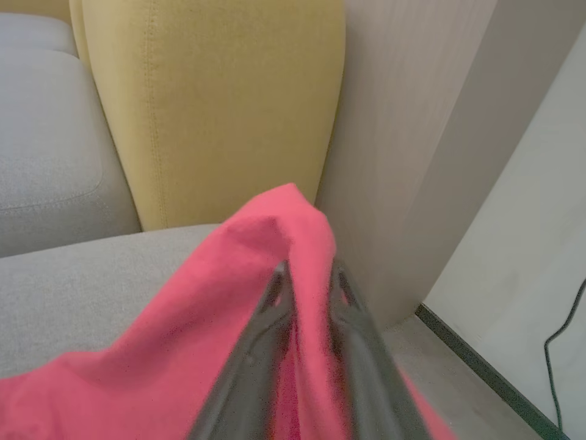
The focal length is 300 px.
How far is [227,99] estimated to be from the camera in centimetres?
40.9

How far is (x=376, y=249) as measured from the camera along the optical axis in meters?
0.546

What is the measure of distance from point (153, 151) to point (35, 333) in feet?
0.937

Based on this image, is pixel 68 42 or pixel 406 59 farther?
pixel 68 42

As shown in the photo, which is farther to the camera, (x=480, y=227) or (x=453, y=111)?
(x=480, y=227)

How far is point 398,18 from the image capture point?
0.413 meters

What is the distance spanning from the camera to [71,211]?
455mm

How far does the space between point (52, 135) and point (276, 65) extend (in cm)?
43.9

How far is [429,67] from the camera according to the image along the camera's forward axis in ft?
1.294

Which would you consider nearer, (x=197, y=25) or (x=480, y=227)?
(x=197, y=25)

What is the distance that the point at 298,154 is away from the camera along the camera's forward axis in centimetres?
50.9

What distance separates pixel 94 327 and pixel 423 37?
47.8 cm

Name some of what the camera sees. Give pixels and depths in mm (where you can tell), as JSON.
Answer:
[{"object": "red-and-white garment", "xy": [190, 341]}, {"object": "dark cable", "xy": [583, 286]}, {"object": "yellow backrest", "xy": [207, 110], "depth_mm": 406}]

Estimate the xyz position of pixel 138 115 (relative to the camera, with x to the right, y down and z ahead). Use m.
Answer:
(-0.204, -0.137, 0.416)

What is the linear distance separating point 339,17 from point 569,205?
466 millimetres

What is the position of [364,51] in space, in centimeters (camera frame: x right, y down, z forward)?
(10.8, -25.4, 46.8)

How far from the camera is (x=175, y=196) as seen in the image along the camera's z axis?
467 millimetres

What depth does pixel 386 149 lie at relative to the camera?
0.480 m
